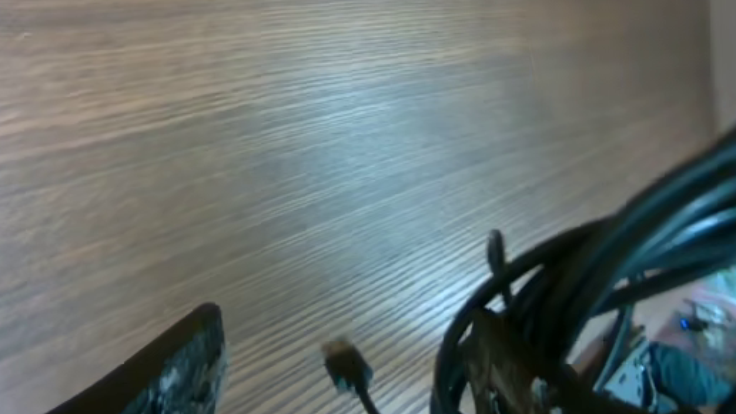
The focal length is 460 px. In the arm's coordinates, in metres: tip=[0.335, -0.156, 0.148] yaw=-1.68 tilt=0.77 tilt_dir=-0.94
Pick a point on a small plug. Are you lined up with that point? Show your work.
Small plug: at (350, 367)
Where the gripper would land if lowered straight down: (158, 240)
Gap right in the image ≈ 0.122 m
Gap up in the image ≈ -0.091 m
Image right, in the arm's axes = (cos(yaw), sin(yaw)) = (cos(-1.68), sin(-1.68)) = (-0.109, -0.994)
Image up, in the arm's axes = (-sin(yaw), cos(yaw)) = (0.994, -0.109)
Move = gap right × image right + gap up × image up = 0.122 × (-0.109, -0.994) + (-0.091) × (0.994, -0.109) = (-0.104, -0.111) m
New position = tip + move = (0.335, -0.156) + (-0.104, -0.111) = (0.231, -0.267) m
Distance to move = √((-0.104)² + (-0.111)²) = 0.152 m
Lined up (within 0.02 m)? 0.152 ≥ 0.02, so no
